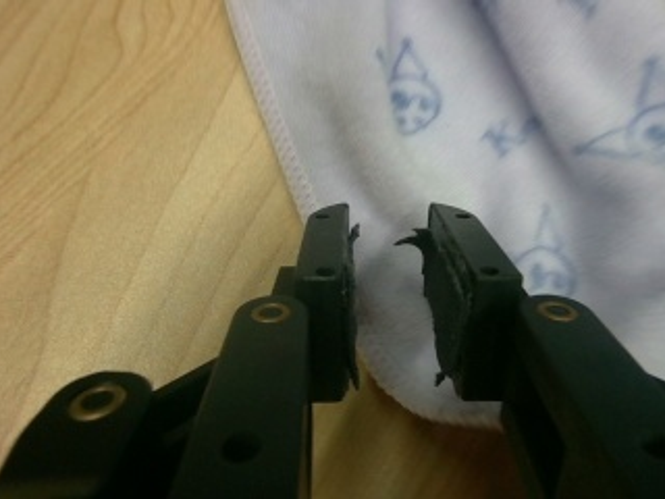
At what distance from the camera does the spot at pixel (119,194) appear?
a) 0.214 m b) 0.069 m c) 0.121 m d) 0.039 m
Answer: c
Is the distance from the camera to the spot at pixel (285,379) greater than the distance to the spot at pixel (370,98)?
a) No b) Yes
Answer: a
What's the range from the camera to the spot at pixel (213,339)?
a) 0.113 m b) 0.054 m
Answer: a
